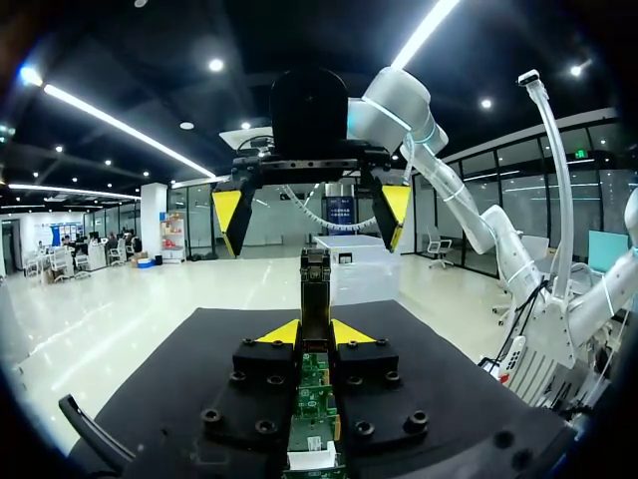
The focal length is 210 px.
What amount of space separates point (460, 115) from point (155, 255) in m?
7.628

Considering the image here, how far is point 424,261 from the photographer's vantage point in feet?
16.618

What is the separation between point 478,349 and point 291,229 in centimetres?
487.3

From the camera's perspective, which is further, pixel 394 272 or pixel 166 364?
pixel 394 272

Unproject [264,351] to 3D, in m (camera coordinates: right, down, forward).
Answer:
(-0.026, 0.050, 0.086)

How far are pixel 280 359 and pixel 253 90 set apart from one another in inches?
117.33

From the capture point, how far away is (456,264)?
430.4 cm

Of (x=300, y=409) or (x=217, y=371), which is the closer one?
(x=300, y=409)

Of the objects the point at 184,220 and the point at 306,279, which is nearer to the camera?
the point at 306,279

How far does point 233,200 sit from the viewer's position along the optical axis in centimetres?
13.4

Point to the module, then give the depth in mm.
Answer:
(316, 289), 124 mm

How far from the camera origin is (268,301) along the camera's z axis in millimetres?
2711

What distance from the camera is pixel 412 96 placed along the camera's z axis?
0.243 metres

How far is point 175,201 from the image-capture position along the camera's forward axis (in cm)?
514.4

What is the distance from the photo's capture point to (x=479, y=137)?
2.776 m

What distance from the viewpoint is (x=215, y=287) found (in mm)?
3184

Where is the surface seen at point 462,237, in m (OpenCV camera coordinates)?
(3.229, -0.139, 4.034)

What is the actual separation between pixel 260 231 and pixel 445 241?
460.8cm
